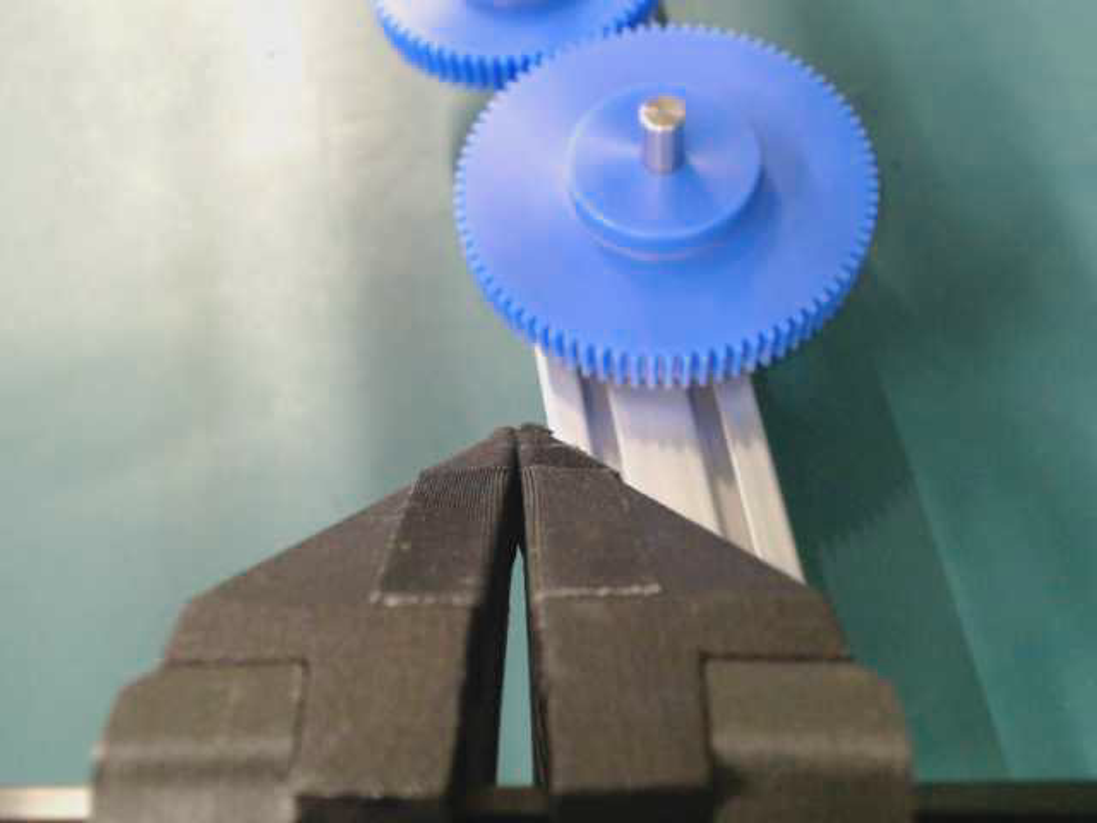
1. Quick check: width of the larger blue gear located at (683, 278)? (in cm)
11.7
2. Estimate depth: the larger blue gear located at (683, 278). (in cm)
30.2
